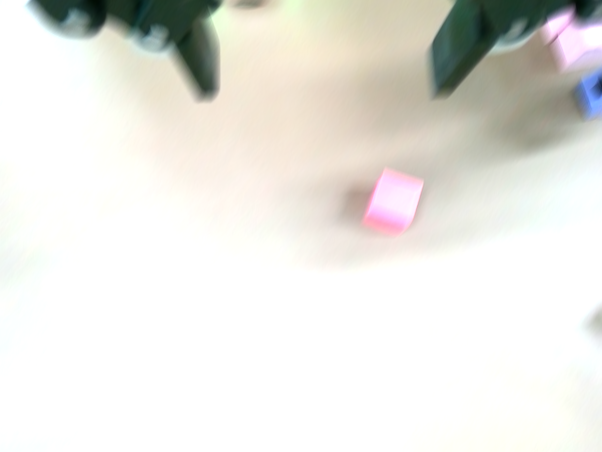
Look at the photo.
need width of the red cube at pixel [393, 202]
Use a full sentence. Side to side, the width of the red cube at pixel [393, 202] is about 2.5 inches.
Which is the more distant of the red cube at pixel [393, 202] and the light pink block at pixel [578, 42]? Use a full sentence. Out of the red cube at pixel [393, 202] and the light pink block at pixel [578, 42], the one further from the camera is the light pink block.
